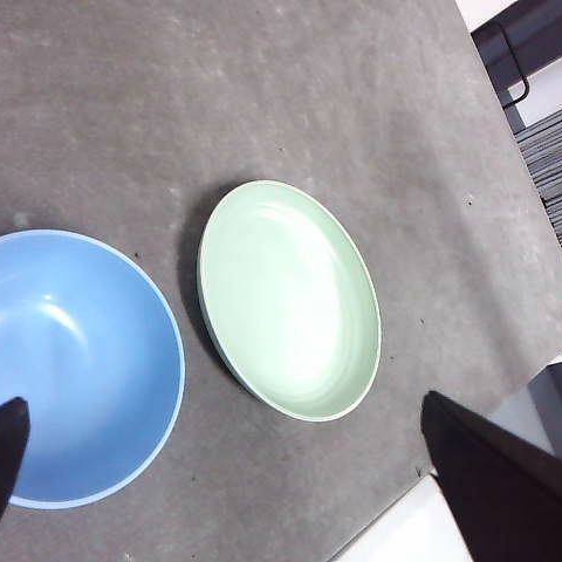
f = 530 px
The plate located at (289, 299) is the goal; which way does the bowl located at (46, 367) move relative to the camera: farther or closer? Answer in JSON.
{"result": "farther"}
Is the plate located at (289, 299) currently positioned right of the claw? Answer in JSON.
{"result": true}
Is the claw hovering to the right of the bowl located at (46, 367)? Answer in JSON.
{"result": true}
